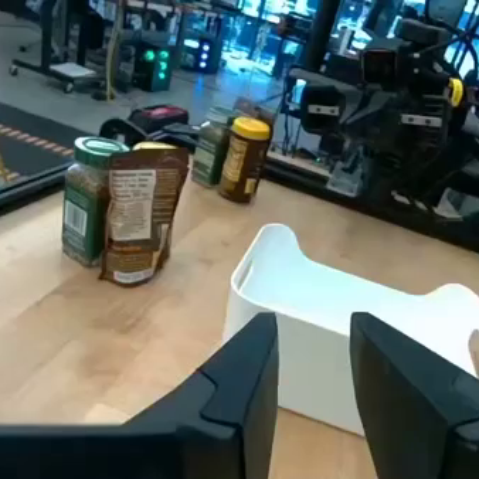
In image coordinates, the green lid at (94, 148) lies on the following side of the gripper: left.
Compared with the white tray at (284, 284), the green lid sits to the left in the photo.
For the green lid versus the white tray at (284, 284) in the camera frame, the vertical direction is up.
